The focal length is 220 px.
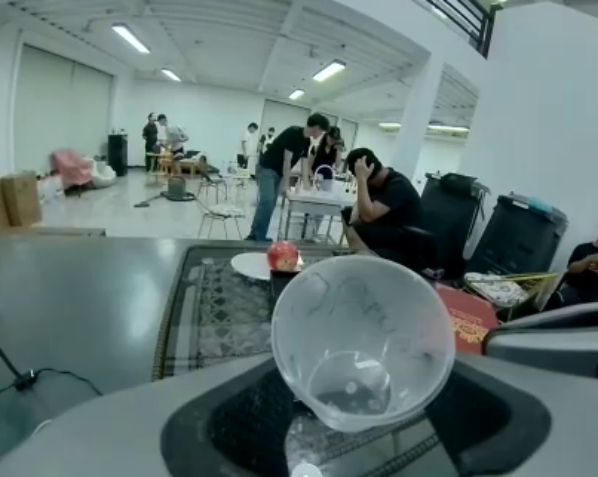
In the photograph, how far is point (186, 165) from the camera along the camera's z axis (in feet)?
15.163

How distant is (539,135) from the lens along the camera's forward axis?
1.341 m

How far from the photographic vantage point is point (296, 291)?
8.4 cm

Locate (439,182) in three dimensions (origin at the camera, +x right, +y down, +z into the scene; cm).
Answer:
(116.7, -48.9, 161.8)

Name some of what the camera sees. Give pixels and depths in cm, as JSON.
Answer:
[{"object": "cup", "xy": [359, 338], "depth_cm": 9.2}]

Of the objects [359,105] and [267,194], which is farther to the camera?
[359,105]

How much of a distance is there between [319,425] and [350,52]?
3.955m

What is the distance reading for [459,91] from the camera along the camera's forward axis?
101.00 inches

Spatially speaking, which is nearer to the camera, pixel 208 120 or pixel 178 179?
pixel 178 179

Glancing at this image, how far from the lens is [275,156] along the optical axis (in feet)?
7.720

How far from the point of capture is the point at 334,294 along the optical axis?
91 millimetres

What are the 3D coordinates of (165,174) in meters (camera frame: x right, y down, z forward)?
(-2.869, -1.351, 4.559)

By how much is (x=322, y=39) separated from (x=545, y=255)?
3.585 metres

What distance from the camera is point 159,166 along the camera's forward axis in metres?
4.635

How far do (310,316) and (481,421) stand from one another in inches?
2.79

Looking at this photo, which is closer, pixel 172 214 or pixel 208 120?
pixel 172 214

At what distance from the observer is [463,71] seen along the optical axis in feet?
6.203

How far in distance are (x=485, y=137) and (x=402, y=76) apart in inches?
65.34
